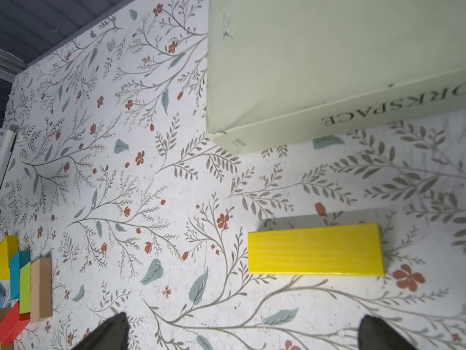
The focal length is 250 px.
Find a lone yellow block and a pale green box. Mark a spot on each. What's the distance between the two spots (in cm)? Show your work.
Lone yellow block: pixel (314, 250), depth ≈ 16.2 cm
Pale green box: pixel (324, 50), depth ≈ 15.5 cm
Difference in the image plane ≈ 11.9 cm
Depth difference = 16.2 - 15.5 = 0.7 cm
Distance = √(difference in the image plane² + depth difference²) = √(11.9² + 0.7²) = 11.9 cm
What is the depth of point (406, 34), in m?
0.133
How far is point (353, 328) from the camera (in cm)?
15.5
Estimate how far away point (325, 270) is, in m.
0.157
